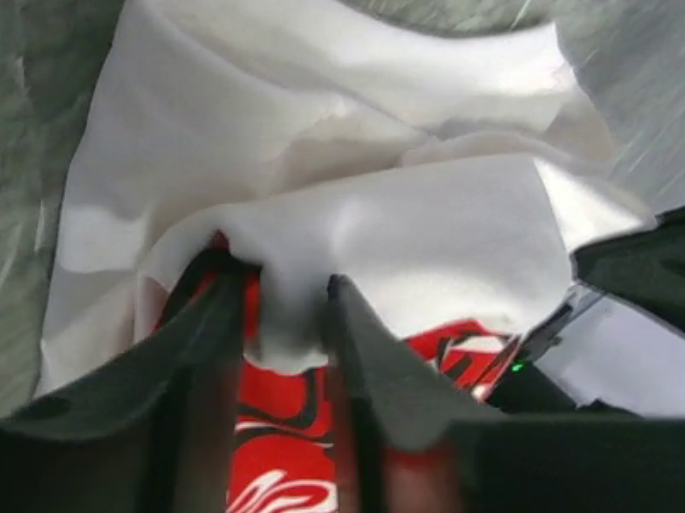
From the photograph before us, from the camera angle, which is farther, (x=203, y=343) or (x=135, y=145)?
(x=135, y=145)

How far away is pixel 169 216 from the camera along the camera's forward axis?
15.1 cm

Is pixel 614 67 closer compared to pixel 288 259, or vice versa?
pixel 288 259

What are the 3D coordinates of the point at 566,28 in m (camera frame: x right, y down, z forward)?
(0.091, -0.093, 0.269)

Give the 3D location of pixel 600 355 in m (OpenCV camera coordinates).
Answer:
(0.316, 0.121, 0.840)

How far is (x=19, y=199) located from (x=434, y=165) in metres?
0.108

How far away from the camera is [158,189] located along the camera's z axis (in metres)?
0.147

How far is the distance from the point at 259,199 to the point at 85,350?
6.2 cm

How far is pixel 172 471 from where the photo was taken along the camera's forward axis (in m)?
0.082

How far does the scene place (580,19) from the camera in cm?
27.1

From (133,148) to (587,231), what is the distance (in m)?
0.176

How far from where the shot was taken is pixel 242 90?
0.472 ft

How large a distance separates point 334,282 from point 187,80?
0.173ft

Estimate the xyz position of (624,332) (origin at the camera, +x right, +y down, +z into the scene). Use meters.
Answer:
(0.331, 0.088, 0.804)

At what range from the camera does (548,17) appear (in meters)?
0.253

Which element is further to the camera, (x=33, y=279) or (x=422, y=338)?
(x=422, y=338)

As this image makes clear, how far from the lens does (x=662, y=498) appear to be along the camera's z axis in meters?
0.033

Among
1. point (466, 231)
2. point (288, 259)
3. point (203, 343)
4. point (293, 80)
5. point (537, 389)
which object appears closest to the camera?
point (203, 343)

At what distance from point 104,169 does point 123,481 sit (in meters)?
0.098

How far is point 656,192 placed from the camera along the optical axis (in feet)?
1.917

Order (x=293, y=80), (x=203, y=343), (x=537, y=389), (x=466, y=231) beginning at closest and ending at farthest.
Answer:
(x=203, y=343) < (x=293, y=80) < (x=466, y=231) < (x=537, y=389)

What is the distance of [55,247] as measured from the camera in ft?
0.526

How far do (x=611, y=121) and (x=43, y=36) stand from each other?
33.1cm
